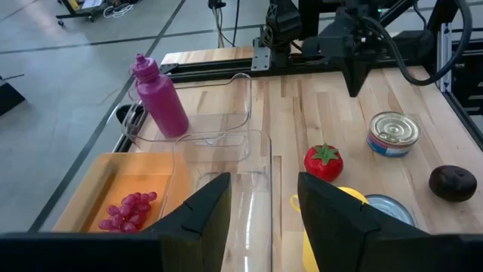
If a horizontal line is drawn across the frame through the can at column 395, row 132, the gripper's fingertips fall below it.
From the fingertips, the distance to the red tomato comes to 32.4 centimetres.
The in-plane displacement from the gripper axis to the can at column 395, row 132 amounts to 26.9 centimetres right and 8.8 centimetres down.
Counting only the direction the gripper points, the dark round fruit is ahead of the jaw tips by 22.8 centimetres.
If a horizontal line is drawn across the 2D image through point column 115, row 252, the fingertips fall above it.
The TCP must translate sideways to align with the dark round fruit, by 30.5 centimetres right.
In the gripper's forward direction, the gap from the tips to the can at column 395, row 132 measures 33.0 centimetres.
